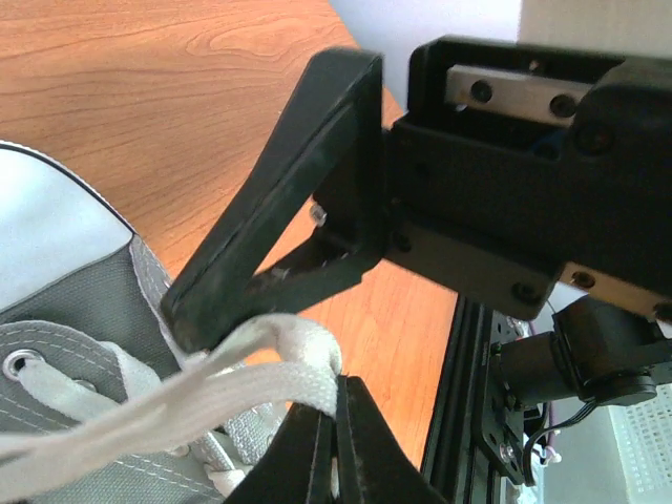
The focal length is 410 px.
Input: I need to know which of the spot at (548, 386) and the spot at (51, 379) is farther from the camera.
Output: The spot at (548, 386)
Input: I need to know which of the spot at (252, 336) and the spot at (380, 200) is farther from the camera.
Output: The spot at (380, 200)
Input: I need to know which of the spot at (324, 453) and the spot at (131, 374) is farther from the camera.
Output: The spot at (131, 374)
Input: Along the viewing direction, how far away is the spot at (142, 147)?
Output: 8.7 inches
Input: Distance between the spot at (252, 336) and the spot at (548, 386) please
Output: 14.1 inches
